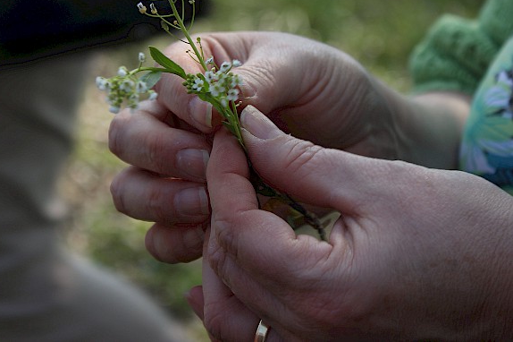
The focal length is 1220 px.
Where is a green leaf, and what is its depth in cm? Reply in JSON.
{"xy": [166, 62], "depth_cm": 48.7}
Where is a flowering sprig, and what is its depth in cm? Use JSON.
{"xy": [195, 83], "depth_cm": 47.5}
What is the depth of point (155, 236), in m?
0.59
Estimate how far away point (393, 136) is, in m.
0.60
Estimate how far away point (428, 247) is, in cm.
46.8
